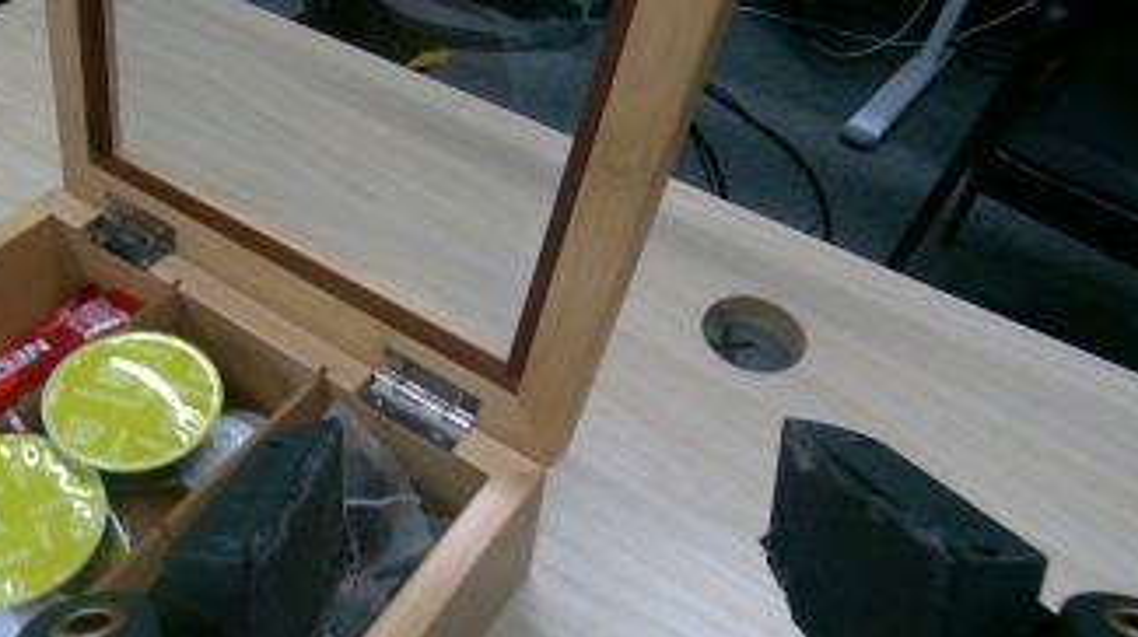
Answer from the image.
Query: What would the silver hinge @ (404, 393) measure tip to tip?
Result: 0.037 m
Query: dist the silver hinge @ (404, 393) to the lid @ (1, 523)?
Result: 0.123 m
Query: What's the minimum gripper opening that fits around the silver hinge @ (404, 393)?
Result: 0.018 m
